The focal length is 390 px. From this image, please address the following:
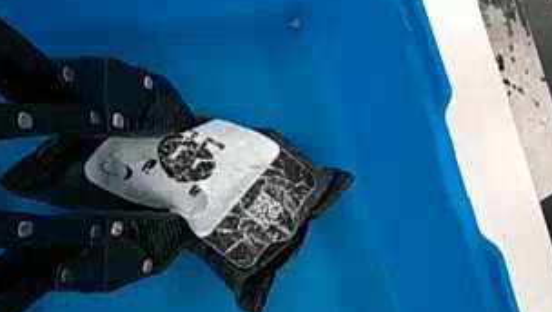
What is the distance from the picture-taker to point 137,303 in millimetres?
207

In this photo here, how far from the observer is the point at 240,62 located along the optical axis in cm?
25.2

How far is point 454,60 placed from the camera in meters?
0.331

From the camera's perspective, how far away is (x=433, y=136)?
0.204 meters

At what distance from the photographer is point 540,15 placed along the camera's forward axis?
6.065 feet

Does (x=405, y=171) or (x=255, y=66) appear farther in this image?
(x=255, y=66)

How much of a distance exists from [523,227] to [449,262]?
0.172 m

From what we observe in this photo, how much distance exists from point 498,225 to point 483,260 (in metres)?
0.137

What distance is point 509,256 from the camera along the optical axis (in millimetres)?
313

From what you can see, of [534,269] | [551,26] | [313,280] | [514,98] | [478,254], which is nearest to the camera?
[478,254]

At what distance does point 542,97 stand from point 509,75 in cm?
25.3

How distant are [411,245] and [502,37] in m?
1.809

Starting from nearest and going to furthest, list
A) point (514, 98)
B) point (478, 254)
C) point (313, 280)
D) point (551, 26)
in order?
point (478, 254), point (313, 280), point (514, 98), point (551, 26)

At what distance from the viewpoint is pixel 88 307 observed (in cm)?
19.9

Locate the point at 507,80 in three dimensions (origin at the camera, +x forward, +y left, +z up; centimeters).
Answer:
(163.0, -101.4, 33.3)

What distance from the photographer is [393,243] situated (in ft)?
0.781

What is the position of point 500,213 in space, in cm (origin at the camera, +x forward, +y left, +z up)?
(31.8, -19.4, -4.9)

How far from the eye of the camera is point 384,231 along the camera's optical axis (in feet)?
0.792

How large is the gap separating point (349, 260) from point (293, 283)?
40mm

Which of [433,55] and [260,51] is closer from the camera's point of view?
[433,55]

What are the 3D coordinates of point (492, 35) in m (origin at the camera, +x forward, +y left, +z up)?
(1.637, -0.946, 0.530)

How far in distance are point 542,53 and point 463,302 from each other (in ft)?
6.785

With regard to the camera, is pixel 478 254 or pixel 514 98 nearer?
pixel 478 254
